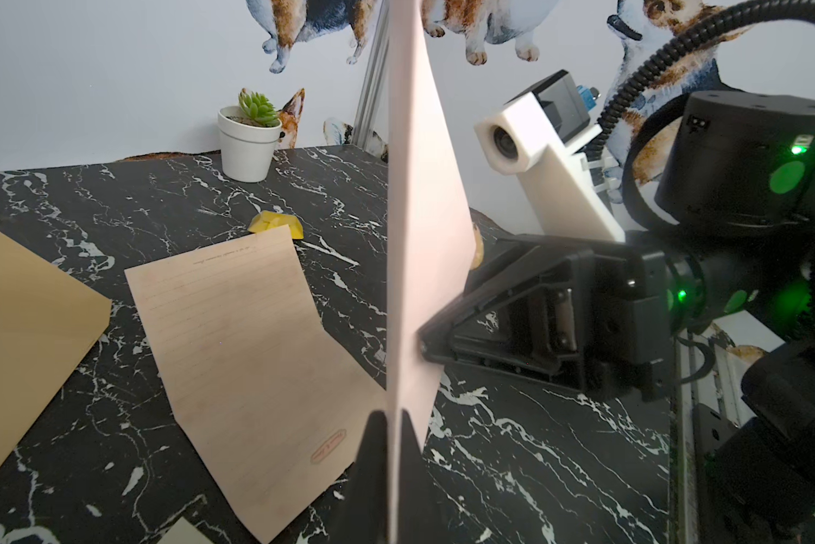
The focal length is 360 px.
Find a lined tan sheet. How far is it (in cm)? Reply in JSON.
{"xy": [243, 357], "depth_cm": 29.3}
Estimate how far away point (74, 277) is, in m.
0.29
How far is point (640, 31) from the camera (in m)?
0.55
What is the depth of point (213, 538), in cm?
20.7
